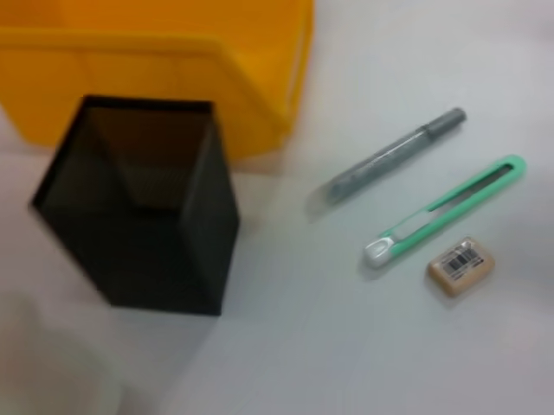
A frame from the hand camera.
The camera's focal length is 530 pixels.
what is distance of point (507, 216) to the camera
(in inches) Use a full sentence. The z-distance from the camera to point (507, 216) is 13 in.
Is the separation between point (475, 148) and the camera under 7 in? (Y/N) N
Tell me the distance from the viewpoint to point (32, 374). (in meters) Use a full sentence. The distance between the lens and point (32, 374) is 0.30 m.
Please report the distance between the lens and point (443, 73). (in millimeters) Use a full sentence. Relative to the camera, point (443, 73) sits at a depth of 413 mm.
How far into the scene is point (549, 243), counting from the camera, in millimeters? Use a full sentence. The distance between the lens and point (549, 243) is 323 mm.
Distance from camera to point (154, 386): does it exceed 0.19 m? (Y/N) Y
